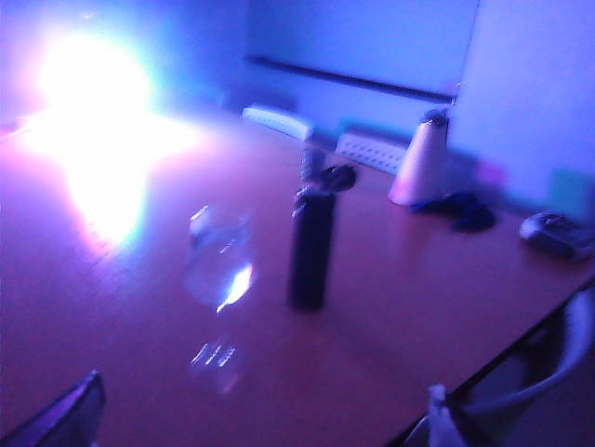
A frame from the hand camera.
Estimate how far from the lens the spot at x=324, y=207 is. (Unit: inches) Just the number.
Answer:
24.4
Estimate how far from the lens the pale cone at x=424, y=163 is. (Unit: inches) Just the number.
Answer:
43.2
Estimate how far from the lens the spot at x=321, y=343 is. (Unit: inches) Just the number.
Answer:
24.8
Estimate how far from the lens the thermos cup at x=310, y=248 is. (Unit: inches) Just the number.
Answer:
25.6
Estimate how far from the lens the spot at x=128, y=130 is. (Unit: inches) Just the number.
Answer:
64.8
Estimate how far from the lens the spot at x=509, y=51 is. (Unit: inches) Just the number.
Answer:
55.9
